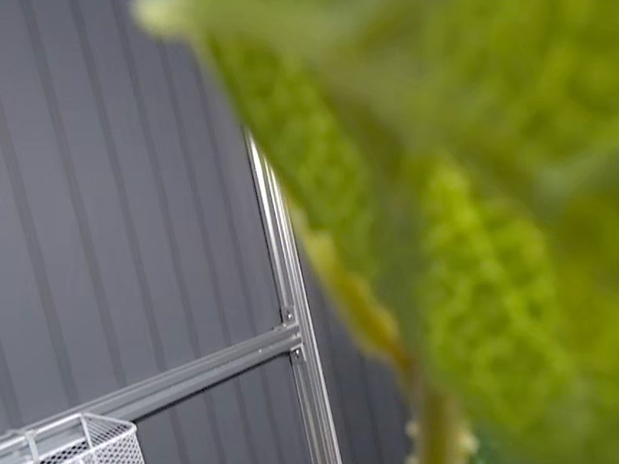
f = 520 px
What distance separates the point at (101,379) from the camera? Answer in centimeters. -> Roughly 62.3 cm from the viewpoint.
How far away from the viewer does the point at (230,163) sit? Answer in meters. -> The camera is 0.849 m from the point at (230,163).
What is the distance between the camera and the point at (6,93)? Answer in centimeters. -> 61.4 cm, roughly.
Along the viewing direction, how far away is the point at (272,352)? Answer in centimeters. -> Roughly 81.3 cm from the viewpoint.
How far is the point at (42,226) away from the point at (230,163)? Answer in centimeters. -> Straight line: 29.8 cm.
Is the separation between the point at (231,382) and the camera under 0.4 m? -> No
